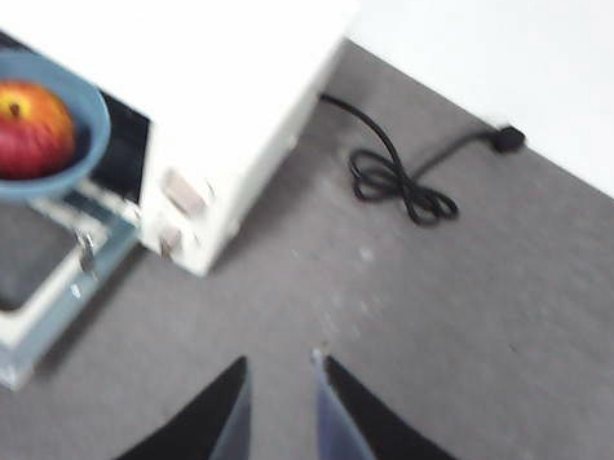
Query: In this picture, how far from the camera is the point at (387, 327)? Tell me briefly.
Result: Its depth is about 58.3 cm.
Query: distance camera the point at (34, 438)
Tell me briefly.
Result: It's 43.8 cm away.
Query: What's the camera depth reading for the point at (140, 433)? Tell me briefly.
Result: Approximately 46.4 cm.
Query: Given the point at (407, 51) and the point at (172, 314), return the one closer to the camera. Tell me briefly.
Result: It's the point at (172, 314).
